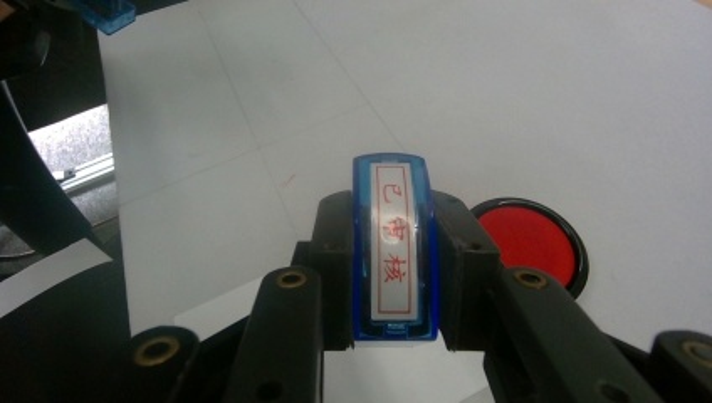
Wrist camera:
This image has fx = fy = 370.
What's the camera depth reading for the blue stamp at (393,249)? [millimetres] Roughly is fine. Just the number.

83

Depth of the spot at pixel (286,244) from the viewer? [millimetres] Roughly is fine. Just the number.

227

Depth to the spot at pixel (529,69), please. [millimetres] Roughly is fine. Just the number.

290

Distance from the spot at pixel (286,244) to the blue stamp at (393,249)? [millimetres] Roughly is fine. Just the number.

154

